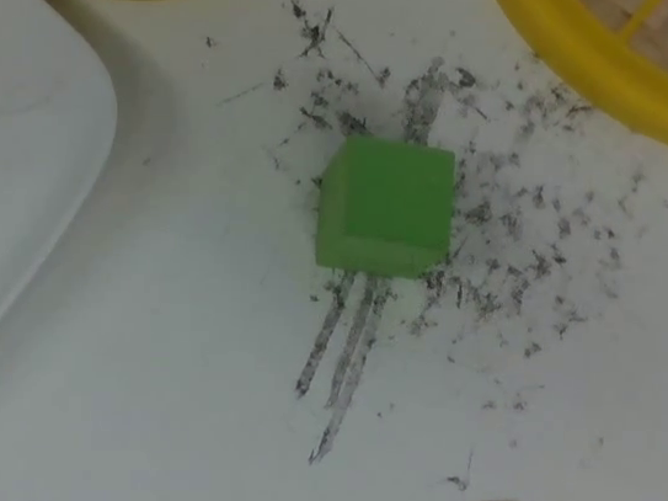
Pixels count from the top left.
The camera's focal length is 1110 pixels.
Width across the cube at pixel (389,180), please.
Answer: 4.3 cm
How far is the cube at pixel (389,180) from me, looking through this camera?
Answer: 34.9 cm
